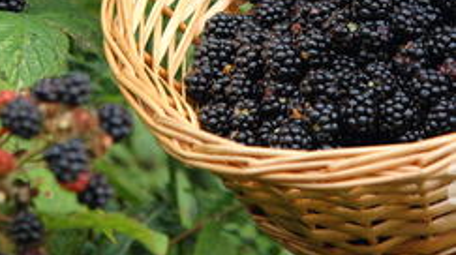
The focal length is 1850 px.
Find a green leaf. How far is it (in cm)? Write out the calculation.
Position in the image: (111, 227)
Opposite edges: (45, 214), (167, 240)
Size in the image = √((167 − 45)² + (240 − 214)²) = 125 px
True size ≈ 5.5 cm
Depth = focal length × true size / size in the image = 1850 × 5.5 / 125 = 81.4 cm
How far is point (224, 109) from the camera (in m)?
0.928
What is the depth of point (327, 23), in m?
0.959
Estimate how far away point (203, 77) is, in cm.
95.3
